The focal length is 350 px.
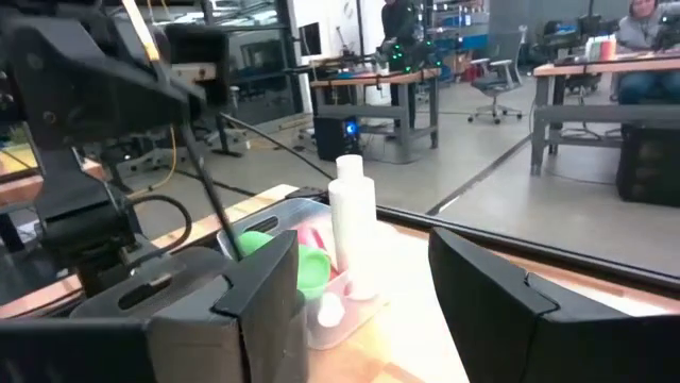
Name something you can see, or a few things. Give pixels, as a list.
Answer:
- clear tray (351, 309)

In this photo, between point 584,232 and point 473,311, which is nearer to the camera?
point 473,311

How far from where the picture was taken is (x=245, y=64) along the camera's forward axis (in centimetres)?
499.7

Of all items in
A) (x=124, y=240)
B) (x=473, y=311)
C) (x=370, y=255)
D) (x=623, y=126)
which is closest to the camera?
(x=473, y=311)

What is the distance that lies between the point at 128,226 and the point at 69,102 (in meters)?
0.293

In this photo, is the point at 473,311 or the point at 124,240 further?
the point at 124,240

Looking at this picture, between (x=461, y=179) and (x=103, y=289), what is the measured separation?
9.361 feet

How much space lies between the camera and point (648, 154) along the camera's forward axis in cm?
209.4

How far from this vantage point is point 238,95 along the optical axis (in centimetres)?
499.0

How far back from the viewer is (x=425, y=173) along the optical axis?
3.128 m

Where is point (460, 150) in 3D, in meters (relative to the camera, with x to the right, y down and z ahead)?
(1.290, -0.392, 3.628)

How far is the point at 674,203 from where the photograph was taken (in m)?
2.093

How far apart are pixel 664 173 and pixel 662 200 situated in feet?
0.567

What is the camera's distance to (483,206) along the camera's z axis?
2417 mm

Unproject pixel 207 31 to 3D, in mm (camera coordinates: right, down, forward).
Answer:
(-92, -111, 243)

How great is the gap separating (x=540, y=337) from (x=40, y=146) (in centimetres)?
21.0

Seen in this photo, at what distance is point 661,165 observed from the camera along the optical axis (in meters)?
2.069

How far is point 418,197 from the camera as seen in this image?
2.683 meters
